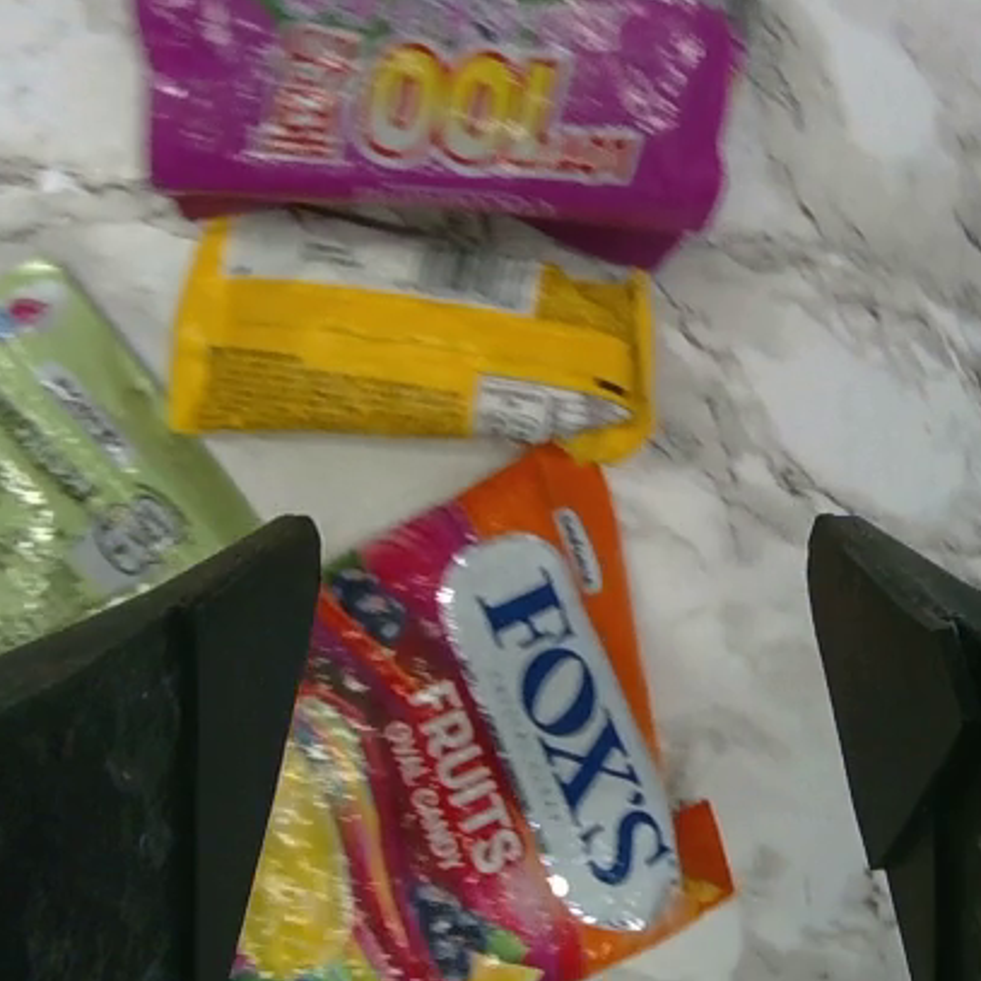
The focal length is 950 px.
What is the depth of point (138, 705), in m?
0.088
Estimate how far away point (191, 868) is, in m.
0.100
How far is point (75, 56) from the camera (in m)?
0.242
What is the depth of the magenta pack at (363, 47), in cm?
20.5
